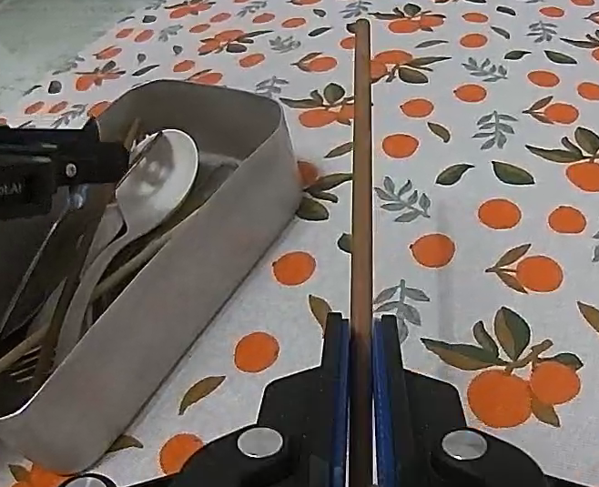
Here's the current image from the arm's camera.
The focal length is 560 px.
Depth estimate for pixel column 101, row 116, please. (Unit: cm) Use a full sentence.
The camera is separated from pixel column 101, row 116 by 31.5 cm.
How much distance separates the camera from pixel column 193, row 335? (Unit: cm) Use a full sentence.
Pixel column 193, row 335 lies at roughly 25.3 cm from the camera.
Does pixel column 213, row 42 lie farther from the camera than pixel column 488, row 291? (yes/no)
Yes
Camera distance of pixel column 115, row 55? (Unit: cm) Use a full sentence.
The photo places pixel column 115, row 55 at a depth of 50.7 cm.
Which one's nearer, pixel column 212, row 307 or pixel column 199, row 70? Use a full sentence.
Of pixel column 212, row 307 and pixel column 199, row 70, the lower depth value goes to pixel column 212, row 307.
